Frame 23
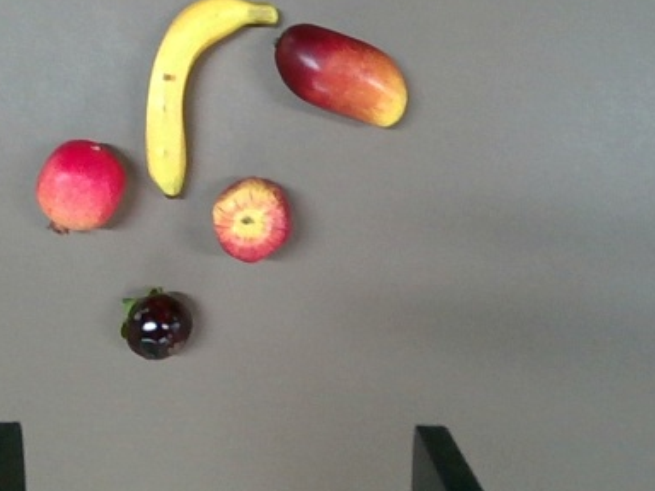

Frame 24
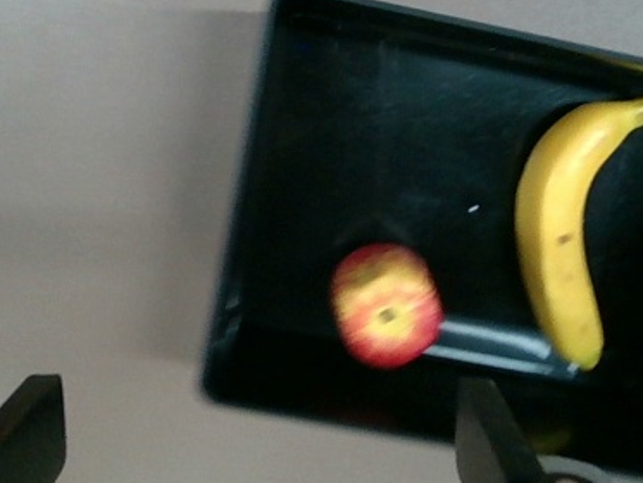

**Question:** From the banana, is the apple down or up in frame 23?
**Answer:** down

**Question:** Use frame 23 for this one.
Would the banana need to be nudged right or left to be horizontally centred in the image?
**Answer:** right

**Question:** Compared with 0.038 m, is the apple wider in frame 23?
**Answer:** yes

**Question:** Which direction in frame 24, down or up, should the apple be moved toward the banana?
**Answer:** up

